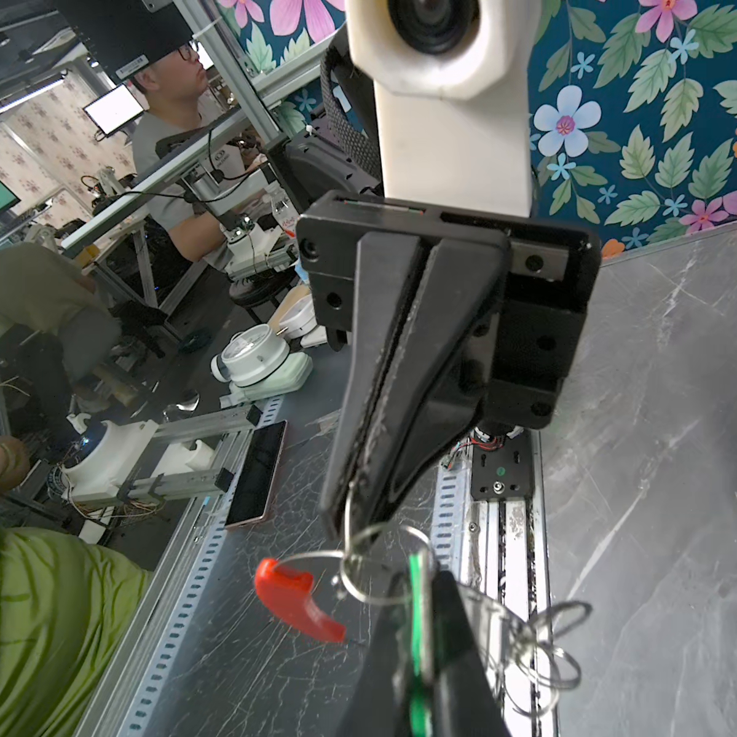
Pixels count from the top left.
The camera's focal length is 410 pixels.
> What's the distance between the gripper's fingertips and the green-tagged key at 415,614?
0.021m
